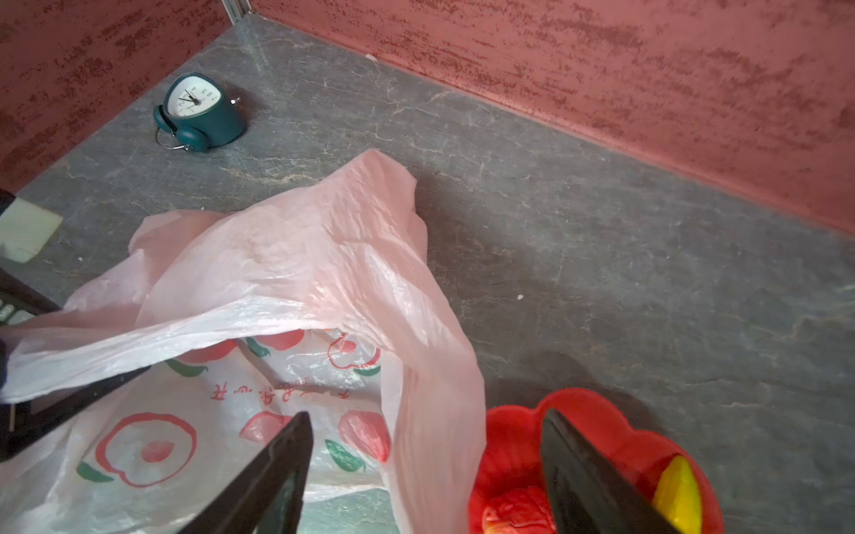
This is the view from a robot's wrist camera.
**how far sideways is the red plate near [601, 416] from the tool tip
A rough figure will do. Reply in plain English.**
To line the gripper up with the red plate near [601, 416], it needs to move 16 centimetres right.

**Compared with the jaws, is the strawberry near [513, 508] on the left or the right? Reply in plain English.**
With the gripper as reference, the strawberry near [513, 508] sits to the right.

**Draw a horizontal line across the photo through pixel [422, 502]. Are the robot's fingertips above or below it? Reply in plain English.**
In the photo, the robot's fingertips are above pixel [422, 502].

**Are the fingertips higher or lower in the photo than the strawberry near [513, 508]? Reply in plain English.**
The fingertips are higher in the photo.

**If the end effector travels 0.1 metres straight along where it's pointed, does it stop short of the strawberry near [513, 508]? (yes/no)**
no

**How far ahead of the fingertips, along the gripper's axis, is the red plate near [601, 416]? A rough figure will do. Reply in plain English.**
The approach-axis offset between the TCP and the red plate near [601, 416] is 12 centimetres.

